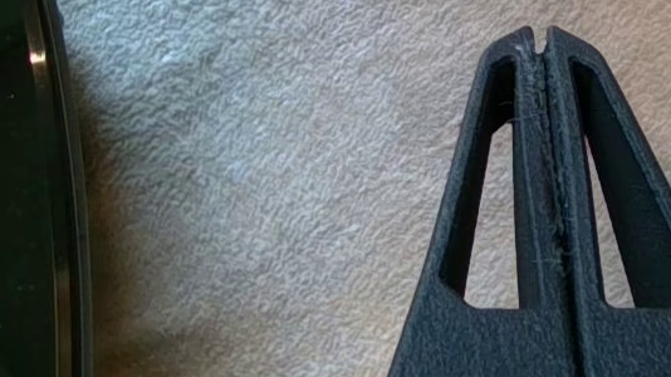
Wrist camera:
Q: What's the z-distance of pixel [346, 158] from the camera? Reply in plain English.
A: In camera coordinates, pixel [346, 158] has a depth of 666mm.
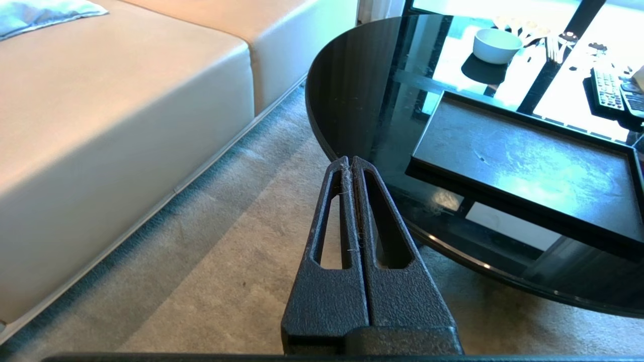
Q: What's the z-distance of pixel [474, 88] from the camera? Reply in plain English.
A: In camera coordinates, pixel [474, 88] has a depth of 752mm.
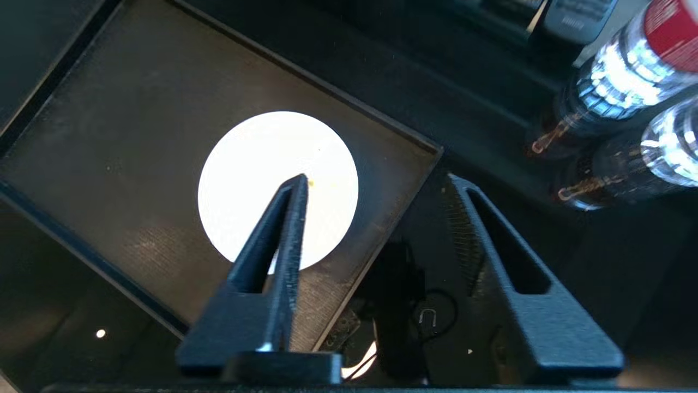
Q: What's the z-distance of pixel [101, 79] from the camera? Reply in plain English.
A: In camera coordinates, pixel [101, 79] has a depth of 357mm.
